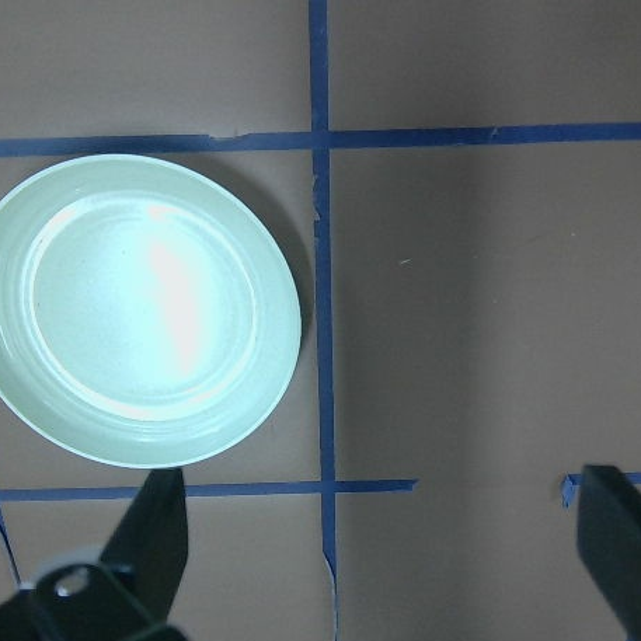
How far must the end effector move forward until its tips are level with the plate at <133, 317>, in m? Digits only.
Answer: 0.247
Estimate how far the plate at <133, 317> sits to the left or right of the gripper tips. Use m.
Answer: 0.141 left
